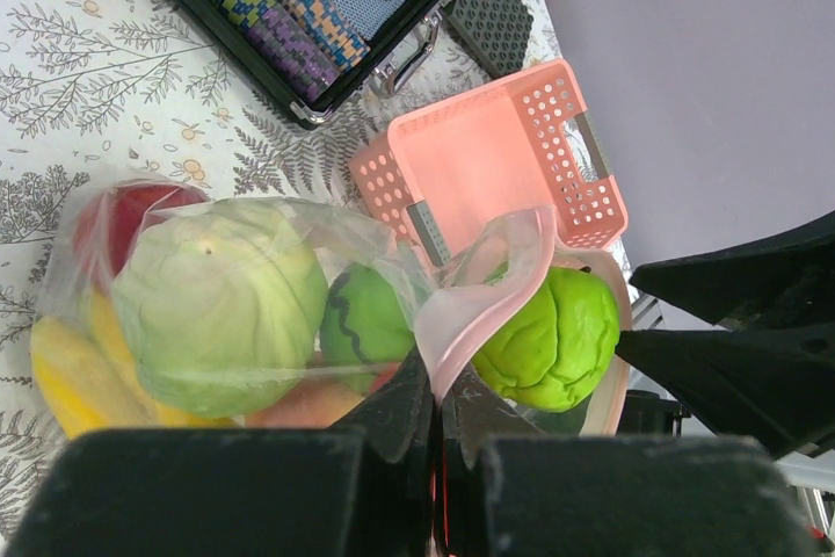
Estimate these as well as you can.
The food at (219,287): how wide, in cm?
Roughly 9.4 centimeters.
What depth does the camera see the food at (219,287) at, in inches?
Its depth is about 8.1 inches.
